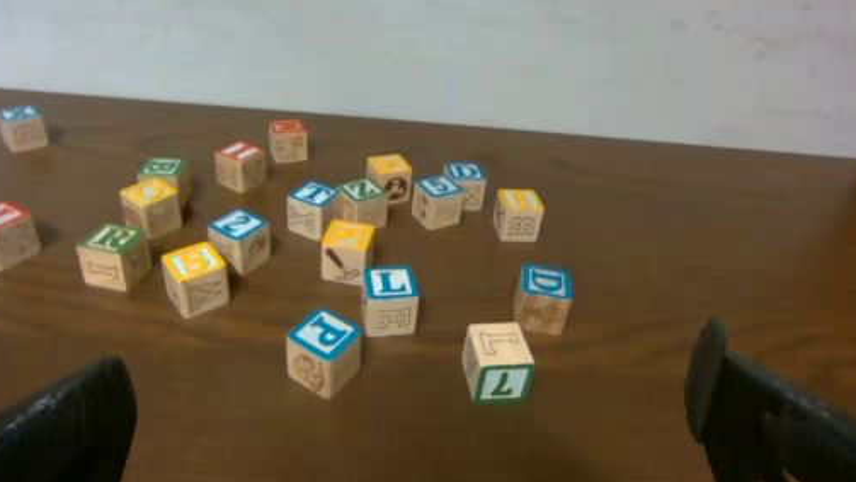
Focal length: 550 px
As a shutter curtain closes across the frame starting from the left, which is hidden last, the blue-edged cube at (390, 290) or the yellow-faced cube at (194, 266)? the blue-edged cube
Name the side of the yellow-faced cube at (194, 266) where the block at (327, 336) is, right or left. right
